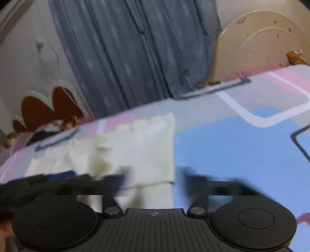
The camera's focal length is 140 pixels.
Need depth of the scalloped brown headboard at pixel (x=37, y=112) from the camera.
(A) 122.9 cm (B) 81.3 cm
(A) 122.9 cm
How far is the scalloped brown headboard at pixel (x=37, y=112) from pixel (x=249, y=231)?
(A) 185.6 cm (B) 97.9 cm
(A) 185.6 cm
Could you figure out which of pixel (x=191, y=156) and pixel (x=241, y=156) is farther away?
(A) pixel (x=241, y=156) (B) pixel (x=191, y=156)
(B) pixel (x=191, y=156)
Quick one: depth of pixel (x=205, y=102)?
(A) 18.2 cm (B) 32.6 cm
(B) 32.6 cm
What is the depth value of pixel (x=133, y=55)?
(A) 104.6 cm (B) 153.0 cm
(A) 104.6 cm
